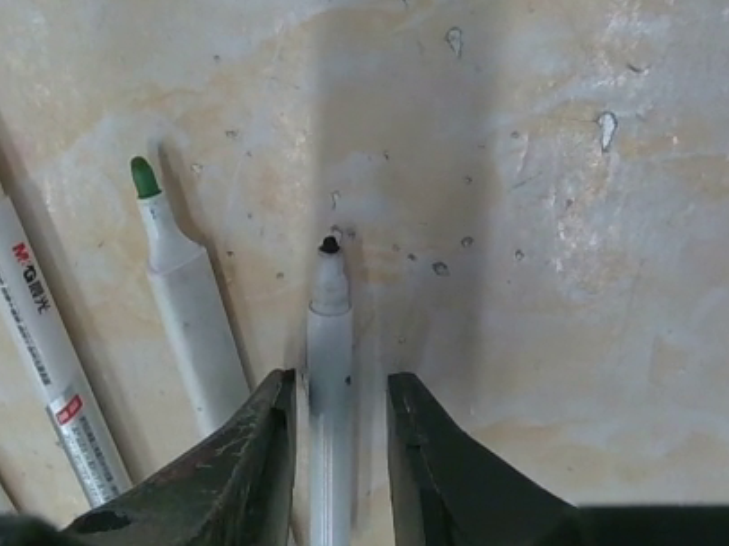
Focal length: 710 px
Query: Report the depth value at point 386,40.
(A) 0.339 m
(B) 0.201 m
(C) 0.119 m
Result: C
Query: Depth reading at point 686,252?
(A) 0.131 m
(B) 0.078 m
(C) 0.220 m
(D) 0.046 m
Result: A
Query: Distance of point 54,270 from the lens?
(A) 0.148 m
(B) 0.310 m
Result: A
Query: Distance from point 722,451 to point 54,270?
(A) 0.068 m
(B) 0.148 m
Result: B
Query: Answer this for the image: point 722,451 closer to the camera than point 435,467?
(A) No
(B) Yes
Result: A
Query: Can you tell how far point 43,184 is from the camera?
(A) 0.296 m
(B) 0.139 m
Result: B
Query: How far off is point 492,370 from whoever took this picture?
(A) 0.665 m
(B) 0.402 m
(C) 0.243 m
(D) 0.147 m
Result: D
